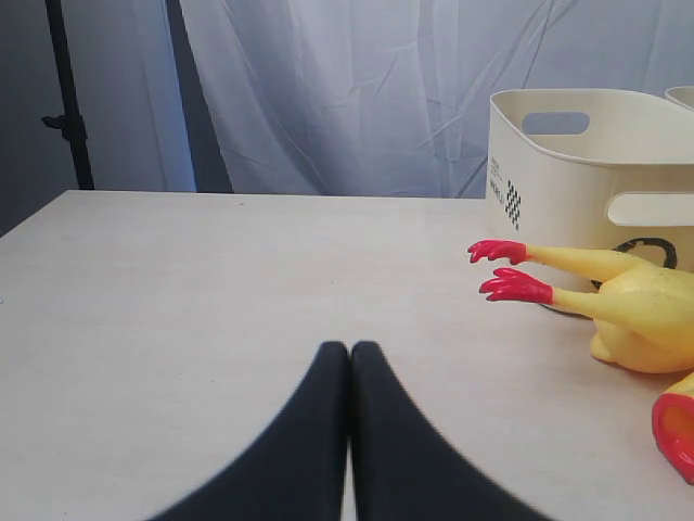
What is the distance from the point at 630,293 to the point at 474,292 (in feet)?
0.502

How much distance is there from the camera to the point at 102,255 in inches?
22.31

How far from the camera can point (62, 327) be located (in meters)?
0.457

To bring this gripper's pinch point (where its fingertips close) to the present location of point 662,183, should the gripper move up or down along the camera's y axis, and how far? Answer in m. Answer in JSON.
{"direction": "up", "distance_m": 0.070}

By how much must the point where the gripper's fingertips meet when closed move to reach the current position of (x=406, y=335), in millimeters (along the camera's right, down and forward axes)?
(48, 51, 323)

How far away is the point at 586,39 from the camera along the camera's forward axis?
2.395 ft

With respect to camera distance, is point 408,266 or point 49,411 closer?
point 49,411

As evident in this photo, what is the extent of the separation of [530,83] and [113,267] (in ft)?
1.971

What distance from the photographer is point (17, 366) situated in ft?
1.360

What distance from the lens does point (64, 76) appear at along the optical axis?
0.747 m

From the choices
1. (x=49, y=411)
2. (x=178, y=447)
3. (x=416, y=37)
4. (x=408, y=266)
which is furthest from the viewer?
(x=416, y=37)

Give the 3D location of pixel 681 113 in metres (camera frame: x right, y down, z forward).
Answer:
(0.325, -0.119, 0.521)

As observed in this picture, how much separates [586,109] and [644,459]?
0.409m

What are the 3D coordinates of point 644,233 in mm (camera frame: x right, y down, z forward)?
(232, -2, 419)

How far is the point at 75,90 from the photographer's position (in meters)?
0.762

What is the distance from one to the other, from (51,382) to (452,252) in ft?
1.253

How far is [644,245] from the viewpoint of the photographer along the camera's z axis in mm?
424

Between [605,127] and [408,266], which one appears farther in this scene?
[605,127]

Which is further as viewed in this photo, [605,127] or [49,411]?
[605,127]

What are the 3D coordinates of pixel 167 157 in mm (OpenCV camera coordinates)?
(-362, -159, 1089)

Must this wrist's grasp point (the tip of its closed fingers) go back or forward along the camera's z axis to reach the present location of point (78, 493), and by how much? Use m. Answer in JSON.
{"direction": "forward", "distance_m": 0.197}

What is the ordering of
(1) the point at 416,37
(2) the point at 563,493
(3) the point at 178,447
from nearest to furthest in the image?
(2) the point at 563,493
(3) the point at 178,447
(1) the point at 416,37

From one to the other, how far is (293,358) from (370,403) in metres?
0.341

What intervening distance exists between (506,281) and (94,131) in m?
0.921

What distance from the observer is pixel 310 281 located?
517 mm

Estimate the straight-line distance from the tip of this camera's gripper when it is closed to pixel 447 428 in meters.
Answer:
0.265

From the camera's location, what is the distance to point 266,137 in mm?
924
